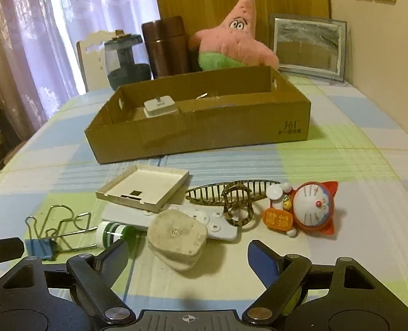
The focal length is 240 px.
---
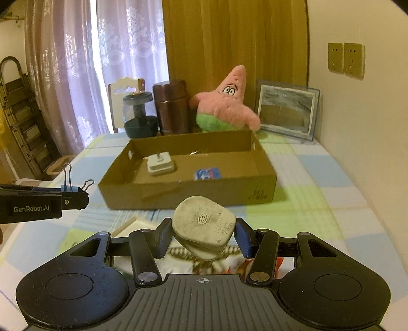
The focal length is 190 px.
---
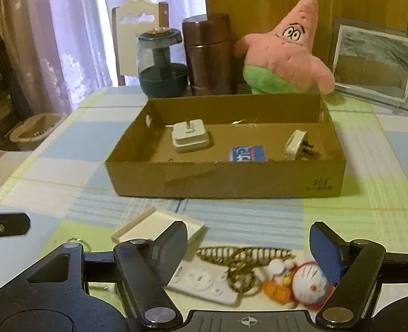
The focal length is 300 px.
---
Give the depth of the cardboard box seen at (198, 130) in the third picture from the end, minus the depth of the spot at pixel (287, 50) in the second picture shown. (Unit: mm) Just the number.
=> -169
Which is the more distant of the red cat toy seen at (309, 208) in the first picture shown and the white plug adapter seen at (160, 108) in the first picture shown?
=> white plug adapter
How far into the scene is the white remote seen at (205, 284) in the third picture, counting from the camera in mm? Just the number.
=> 305
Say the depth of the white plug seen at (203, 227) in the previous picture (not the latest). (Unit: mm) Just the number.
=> 127
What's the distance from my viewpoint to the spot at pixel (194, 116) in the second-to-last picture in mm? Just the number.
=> 623
